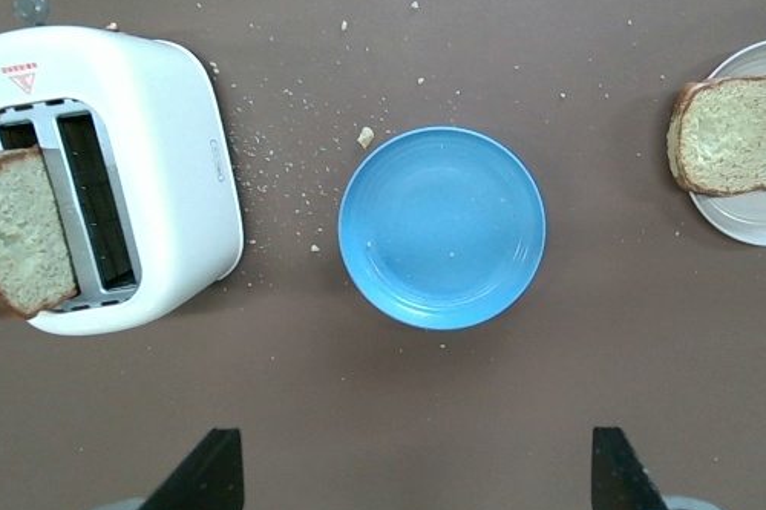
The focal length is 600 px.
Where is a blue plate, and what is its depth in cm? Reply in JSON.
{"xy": [443, 225], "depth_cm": 58.8}
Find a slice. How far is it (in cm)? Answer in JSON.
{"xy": [736, 134], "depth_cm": 54.5}
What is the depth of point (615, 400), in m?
0.631
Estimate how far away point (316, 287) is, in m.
0.601
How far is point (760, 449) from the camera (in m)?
0.646
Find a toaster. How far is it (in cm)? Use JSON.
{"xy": [120, 114], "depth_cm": 40.8}
